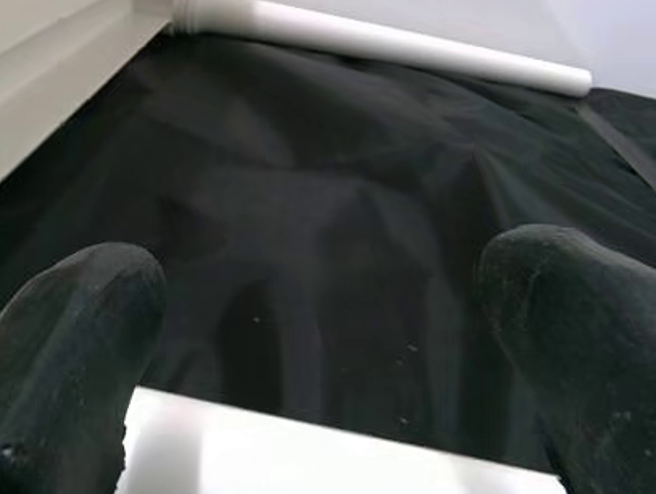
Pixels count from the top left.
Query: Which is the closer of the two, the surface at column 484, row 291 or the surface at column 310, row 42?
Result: the surface at column 484, row 291
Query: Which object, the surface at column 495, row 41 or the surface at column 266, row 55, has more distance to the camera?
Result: the surface at column 495, row 41
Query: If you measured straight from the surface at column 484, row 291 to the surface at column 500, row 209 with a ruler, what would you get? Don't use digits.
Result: two hundred eleven millimetres
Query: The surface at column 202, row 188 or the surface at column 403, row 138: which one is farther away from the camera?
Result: the surface at column 403, row 138
